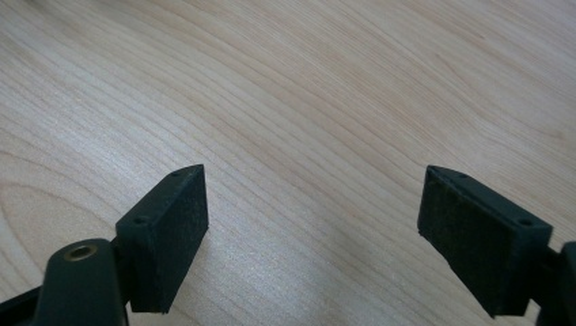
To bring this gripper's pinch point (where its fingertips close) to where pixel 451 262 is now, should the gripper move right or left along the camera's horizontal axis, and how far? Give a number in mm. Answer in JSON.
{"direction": "right", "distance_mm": 38}

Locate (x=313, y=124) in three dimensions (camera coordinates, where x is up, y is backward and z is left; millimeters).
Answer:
(20, -154, -13)

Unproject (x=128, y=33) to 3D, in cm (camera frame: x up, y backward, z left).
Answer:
(6.9, -15.6, 8.4)

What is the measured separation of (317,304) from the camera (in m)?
0.11

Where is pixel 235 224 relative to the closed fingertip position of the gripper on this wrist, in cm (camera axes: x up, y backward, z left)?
(-1.9, -0.7, 3.0)

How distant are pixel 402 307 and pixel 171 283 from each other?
9.3 cm

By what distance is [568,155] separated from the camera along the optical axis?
188 millimetres

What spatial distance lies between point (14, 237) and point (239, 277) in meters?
0.08

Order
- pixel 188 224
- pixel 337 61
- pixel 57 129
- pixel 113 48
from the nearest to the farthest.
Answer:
pixel 188 224 → pixel 57 129 → pixel 113 48 → pixel 337 61

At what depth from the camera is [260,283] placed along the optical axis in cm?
11.1

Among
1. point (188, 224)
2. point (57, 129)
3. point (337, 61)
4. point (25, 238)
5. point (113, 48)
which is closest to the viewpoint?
point (188, 224)

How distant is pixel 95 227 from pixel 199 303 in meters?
0.05

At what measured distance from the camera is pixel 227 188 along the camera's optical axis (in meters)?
0.13

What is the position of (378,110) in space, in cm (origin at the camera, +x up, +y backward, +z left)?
(3.0, -16.9, -5.2)

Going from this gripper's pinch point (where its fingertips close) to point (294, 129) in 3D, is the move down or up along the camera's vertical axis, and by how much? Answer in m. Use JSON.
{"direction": "up", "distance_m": 0.023}

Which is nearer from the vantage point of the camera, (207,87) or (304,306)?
(304,306)

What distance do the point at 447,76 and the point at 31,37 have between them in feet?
0.78

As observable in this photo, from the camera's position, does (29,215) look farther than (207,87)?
No

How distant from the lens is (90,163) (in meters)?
0.12

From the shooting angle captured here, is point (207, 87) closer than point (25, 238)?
No

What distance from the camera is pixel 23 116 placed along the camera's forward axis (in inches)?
4.80

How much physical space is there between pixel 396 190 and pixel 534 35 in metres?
0.23

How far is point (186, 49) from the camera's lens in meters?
0.16

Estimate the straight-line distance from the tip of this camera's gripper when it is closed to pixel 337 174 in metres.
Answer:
0.03

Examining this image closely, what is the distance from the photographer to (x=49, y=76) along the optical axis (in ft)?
0.44

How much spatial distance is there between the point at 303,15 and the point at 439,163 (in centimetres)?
12.7

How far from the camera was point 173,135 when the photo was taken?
13.3cm
